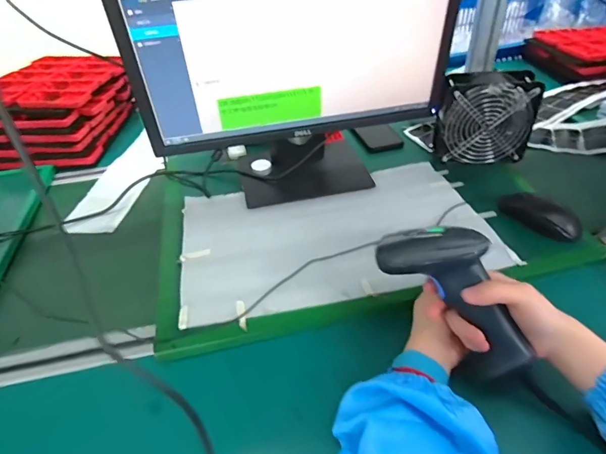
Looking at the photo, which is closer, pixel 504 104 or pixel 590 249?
pixel 590 249

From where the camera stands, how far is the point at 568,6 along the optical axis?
4.947 feet

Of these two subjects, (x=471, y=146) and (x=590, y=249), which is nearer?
(x=590, y=249)

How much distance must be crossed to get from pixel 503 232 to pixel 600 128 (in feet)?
1.546

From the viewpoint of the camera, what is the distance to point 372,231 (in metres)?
0.579

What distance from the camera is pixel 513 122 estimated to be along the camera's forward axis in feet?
2.255

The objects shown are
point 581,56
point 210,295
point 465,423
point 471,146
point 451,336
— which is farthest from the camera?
point 581,56

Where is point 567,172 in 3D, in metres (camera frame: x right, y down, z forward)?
(0.505, -0.105, 0.776)

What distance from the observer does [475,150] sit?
69.7 centimetres

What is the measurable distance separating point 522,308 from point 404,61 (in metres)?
0.450

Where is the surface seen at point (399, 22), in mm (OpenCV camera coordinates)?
(149, -317, 631)

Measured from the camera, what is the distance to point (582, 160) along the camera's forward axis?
0.788 m

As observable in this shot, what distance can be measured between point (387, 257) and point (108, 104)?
782mm

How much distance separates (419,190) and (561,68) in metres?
0.784

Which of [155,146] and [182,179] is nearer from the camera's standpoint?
[155,146]

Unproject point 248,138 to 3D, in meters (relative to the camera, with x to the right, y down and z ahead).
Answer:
(-0.088, -0.142, 0.653)

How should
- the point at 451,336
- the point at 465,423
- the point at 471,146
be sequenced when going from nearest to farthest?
the point at 465,423
the point at 451,336
the point at 471,146

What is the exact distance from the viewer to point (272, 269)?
21.35 inches

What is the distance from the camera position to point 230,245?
1.923 feet

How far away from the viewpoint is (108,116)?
93.9 cm

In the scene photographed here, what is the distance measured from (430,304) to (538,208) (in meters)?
0.294

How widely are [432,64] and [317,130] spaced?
8.14 inches

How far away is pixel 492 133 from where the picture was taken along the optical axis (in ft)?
2.299
